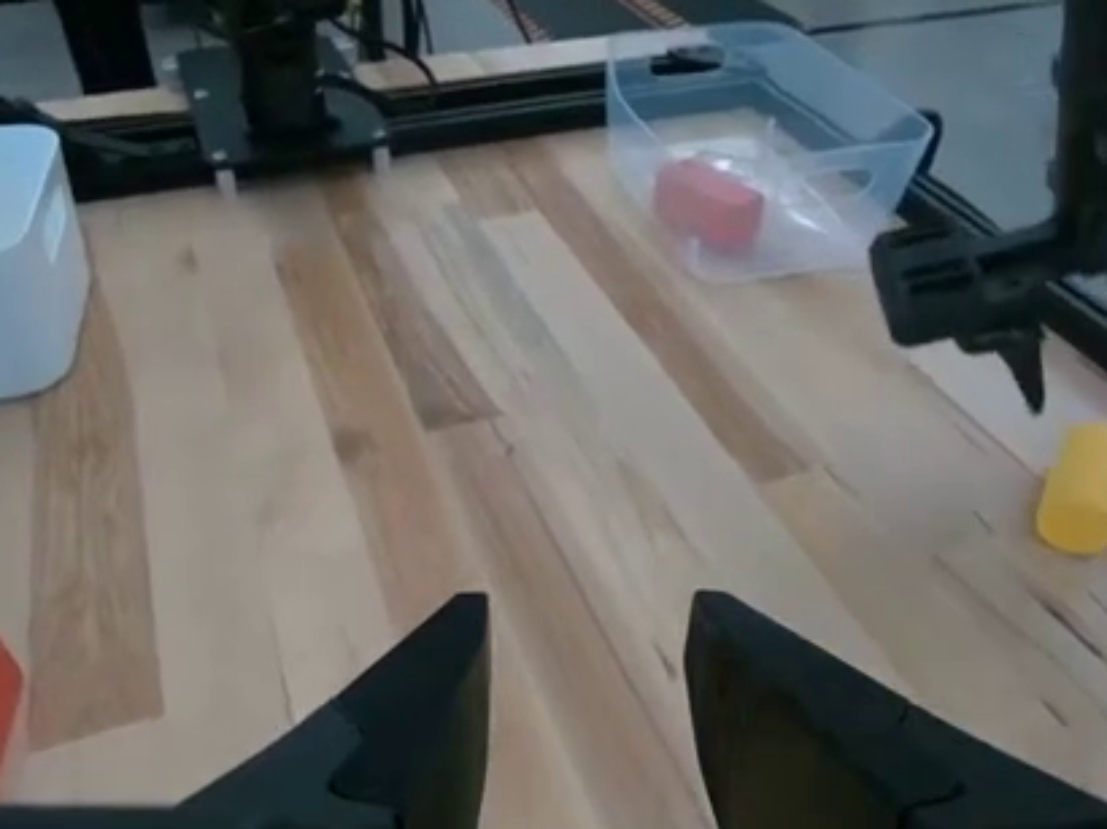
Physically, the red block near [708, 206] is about 6.9 centimetres in length.
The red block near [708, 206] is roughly 4.0 centimetres across.
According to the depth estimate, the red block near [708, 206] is 49.3 centimetres from the camera.
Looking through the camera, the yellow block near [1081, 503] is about 36.3 centimetres away.
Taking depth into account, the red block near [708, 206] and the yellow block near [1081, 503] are 24.6 centimetres apart.
